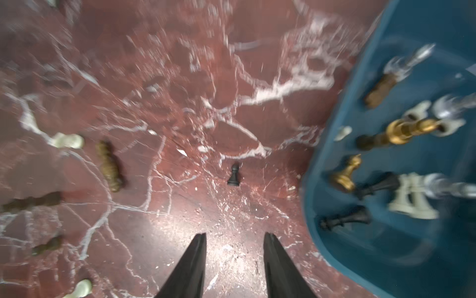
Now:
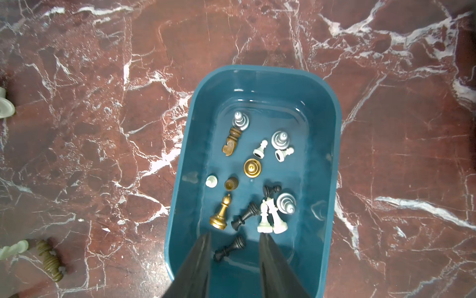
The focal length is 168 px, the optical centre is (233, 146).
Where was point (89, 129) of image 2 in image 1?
[184, 28]
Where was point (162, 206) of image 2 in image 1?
[260, 145]
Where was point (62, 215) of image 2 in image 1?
[130, 120]
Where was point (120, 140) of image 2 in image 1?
[222, 52]
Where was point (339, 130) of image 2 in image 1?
out of view
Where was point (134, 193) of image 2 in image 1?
[226, 120]
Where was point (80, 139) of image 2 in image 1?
[169, 36]
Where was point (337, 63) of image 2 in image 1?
out of view
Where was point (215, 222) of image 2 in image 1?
[344, 181]
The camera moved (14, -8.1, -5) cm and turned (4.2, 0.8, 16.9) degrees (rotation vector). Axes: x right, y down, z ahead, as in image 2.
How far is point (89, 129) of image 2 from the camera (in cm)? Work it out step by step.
Match in image 1: (184, 28)
Lens distortion: small, but non-square pixels can throw off triangulation
Depth ≈ 29.1 cm
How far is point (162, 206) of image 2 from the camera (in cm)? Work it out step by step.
Match in image 1: (260, 145)
Lens distortion: small
With the camera's turn undone = (260, 145) rotated by (-4.2, -0.8, -16.9) degrees = (258, 150)
Parallax in x = 258 - 162 = 96 px
Pixels from centre = 258 - 233 = 25 px
Depth = (focal length · move right - pixels from centre · move ahead) / parallax = (168 · 14 - 25 · (-5)) / 96 = (2352 - (-125)) / 96 = 2477 / 96 = 25.8 cm
